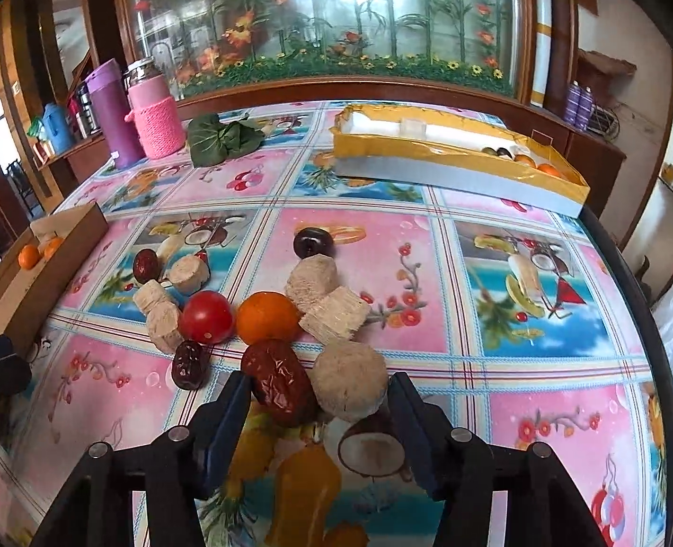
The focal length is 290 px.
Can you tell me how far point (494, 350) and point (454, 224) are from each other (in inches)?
4.63

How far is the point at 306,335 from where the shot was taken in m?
0.16

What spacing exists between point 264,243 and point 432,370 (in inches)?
5.85

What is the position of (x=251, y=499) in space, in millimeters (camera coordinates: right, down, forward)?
(-36, 98, 95)

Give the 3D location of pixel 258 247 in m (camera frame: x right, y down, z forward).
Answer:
(-0.058, -0.020, 0.212)

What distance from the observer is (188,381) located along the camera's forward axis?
0.12 meters

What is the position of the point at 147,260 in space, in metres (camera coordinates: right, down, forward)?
(-0.143, -0.013, 0.189)

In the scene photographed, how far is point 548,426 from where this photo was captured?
0.360 ft

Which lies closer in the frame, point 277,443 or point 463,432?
point 463,432

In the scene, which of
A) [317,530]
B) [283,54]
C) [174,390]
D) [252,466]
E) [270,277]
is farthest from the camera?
[283,54]

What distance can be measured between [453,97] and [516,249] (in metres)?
1.12

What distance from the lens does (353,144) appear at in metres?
0.25

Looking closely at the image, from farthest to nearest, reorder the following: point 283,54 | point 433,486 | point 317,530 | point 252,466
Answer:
point 283,54 > point 252,466 > point 317,530 > point 433,486

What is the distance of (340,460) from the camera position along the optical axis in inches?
4.33

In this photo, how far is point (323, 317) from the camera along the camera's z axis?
0.440 feet

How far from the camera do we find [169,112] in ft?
1.20

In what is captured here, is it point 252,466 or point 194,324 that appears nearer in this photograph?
point 252,466

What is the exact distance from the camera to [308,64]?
102.6cm

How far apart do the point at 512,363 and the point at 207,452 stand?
15.8 cm

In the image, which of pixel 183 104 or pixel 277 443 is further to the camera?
pixel 183 104

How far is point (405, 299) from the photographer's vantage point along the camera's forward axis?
175mm

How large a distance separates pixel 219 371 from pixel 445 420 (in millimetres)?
117

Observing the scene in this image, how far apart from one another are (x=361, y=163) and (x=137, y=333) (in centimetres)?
23.9
